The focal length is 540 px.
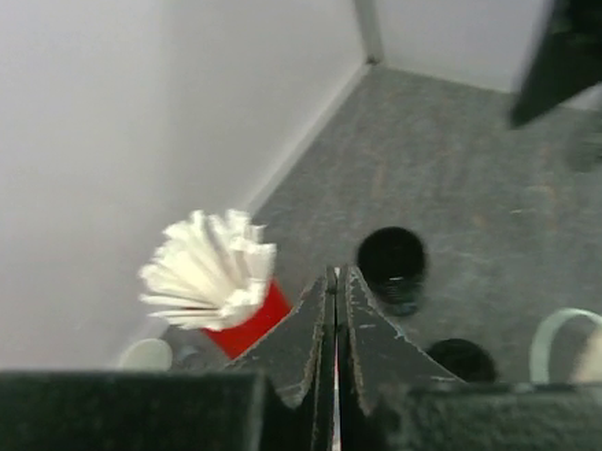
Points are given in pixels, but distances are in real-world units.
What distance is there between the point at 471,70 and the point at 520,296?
474 mm

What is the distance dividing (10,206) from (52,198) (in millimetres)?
48

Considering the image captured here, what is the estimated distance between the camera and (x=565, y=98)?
306 millimetres

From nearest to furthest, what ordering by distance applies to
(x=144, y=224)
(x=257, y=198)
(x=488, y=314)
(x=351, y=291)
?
(x=351, y=291)
(x=488, y=314)
(x=144, y=224)
(x=257, y=198)

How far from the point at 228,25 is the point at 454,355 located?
54.7 centimetres

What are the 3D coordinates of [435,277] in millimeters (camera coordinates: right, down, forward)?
(189, 73, 746)

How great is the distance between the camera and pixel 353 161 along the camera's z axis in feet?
3.01

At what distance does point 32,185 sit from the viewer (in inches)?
24.73

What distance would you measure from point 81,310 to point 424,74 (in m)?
0.71

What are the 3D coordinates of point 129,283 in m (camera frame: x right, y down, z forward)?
(-0.243, 0.082, 0.790)

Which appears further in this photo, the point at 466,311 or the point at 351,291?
the point at 466,311

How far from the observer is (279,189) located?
0.93 metres

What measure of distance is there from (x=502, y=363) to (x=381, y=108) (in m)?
0.51

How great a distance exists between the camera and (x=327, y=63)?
993 millimetres

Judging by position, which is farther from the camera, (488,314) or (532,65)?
(488,314)

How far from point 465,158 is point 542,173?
0.398 feet

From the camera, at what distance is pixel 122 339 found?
81.3 cm

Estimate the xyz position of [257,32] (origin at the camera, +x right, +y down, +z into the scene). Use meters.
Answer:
(-0.067, -0.298, 0.826)

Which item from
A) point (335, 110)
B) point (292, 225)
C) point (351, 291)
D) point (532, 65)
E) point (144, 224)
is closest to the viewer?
point (351, 291)

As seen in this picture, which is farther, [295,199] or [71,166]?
[295,199]

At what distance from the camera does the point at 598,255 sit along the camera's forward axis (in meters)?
0.69

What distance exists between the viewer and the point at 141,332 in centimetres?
83.7

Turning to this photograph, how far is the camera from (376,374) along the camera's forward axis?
0.08 m
